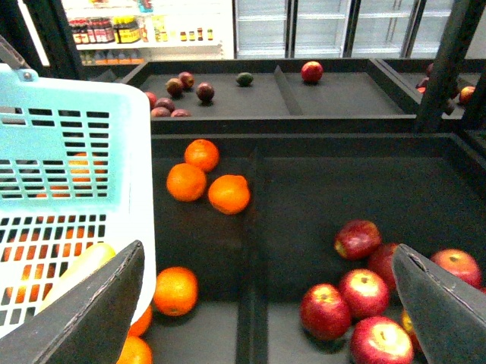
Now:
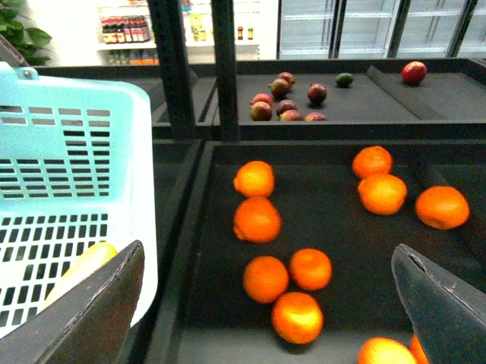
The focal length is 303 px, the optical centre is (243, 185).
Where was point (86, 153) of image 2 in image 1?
[85, 154]
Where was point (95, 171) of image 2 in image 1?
[93, 172]
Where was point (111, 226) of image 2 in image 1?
[109, 226]
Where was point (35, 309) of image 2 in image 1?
[33, 308]
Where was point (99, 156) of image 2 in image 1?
[97, 157]
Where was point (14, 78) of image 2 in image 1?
[14, 80]
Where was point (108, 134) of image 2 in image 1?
[107, 136]
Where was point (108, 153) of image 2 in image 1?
[107, 154]
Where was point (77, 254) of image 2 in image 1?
[75, 254]
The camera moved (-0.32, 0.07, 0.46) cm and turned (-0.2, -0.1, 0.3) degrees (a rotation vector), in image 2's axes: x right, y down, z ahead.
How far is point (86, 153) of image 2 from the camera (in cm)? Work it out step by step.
In image 1: (85, 154)
Lens distortion: small
Corrected for the turn = (85, 154) rotated by (0.2, 0.1, -0.3) degrees = (85, 154)
Parallax in x = 85 - 86 = -1 px, too small to triangulate
Depth by eye ≈ 40.0 cm
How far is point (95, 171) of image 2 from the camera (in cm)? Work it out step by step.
In image 1: (93, 172)
Lens distortion: small
Corrected for the turn = (93, 172) rotated by (0.2, 0.1, -0.3) degrees = (94, 172)
Parallax in x = 94 - 95 = -1 px, too small to triangulate
Depth by eye ≈ 42.2 cm
